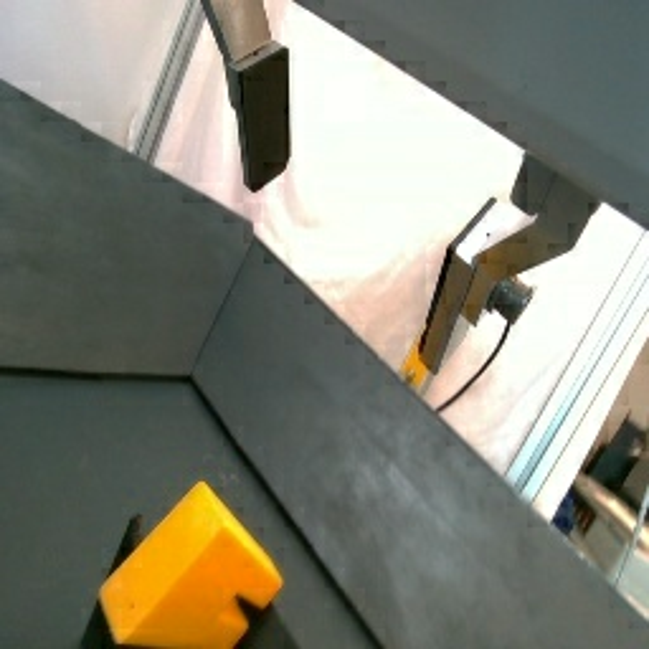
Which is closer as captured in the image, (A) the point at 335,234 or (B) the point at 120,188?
(B) the point at 120,188

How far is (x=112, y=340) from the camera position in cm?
43.9

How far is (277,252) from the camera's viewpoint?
2.471 feet

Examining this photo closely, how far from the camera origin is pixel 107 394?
16.50 inches

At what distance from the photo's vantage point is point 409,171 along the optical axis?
0.64 meters

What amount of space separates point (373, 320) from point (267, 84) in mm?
525

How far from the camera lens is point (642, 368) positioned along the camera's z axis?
3.41m

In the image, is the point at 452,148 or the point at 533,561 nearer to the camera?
the point at 533,561

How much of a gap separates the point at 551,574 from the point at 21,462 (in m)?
0.49

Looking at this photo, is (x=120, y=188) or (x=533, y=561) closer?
(x=533, y=561)

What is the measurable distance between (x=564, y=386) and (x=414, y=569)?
260mm

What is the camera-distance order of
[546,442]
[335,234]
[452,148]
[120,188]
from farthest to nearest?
1. [335,234]
2. [452,148]
3. [546,442]
4. [120,188]

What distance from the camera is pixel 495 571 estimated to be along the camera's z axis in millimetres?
407

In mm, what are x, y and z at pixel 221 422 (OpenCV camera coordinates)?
(-118, 89, 494)

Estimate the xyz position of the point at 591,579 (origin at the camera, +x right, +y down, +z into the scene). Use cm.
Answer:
(28.2, 19.4, 40.3)

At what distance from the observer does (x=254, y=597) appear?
25.6 centimetres

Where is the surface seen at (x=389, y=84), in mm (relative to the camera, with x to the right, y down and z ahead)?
(122, -307, 667)

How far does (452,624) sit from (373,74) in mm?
622

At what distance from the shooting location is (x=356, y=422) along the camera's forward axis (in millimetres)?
495

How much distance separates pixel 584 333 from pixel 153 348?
54.4 centimetres

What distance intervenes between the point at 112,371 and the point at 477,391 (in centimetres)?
47.7

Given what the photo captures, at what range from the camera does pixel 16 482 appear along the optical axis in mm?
288

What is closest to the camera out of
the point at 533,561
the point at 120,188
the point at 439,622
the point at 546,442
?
the point at 439,622
